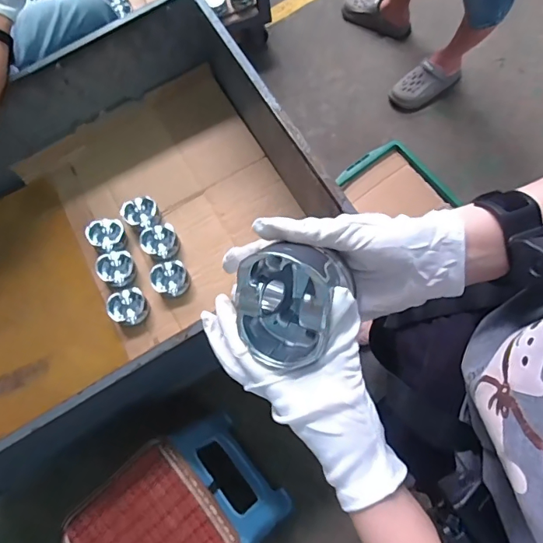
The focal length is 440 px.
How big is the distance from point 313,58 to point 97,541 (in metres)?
1.67

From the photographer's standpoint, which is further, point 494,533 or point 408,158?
point 408,158

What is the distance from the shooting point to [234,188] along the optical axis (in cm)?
118.1

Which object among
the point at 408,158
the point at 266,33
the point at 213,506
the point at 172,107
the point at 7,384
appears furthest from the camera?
the point at 266,33

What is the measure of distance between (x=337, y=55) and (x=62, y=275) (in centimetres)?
130.9

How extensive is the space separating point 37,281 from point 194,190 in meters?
0.43

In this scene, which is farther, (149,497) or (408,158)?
(408,158)

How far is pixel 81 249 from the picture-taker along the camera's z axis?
1.09 meters

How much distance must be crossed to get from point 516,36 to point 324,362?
1.80m

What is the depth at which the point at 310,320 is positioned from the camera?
0.31 m

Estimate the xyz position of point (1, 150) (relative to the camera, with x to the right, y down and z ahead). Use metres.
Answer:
(-0.674, -0.303, 1.128)

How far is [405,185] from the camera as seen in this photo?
1.43 meters

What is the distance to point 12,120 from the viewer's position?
107.1cm

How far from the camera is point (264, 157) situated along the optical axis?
1.19 m

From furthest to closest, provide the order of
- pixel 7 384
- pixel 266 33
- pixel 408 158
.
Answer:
pixel 266 33
pixel 408 158
pixel 7 384

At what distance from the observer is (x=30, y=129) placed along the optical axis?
3.664 ft

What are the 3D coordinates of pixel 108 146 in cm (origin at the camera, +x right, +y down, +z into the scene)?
(-45.3, -34.9, 124.6)

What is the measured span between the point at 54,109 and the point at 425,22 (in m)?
1.33

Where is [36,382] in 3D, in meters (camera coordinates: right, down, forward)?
(-0.556, 0.262, 1.081)

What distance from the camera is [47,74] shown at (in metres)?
0.98

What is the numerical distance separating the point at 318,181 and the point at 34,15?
896 millimetres

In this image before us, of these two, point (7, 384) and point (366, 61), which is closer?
point (7, 384)

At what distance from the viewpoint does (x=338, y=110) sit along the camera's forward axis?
1710 mm
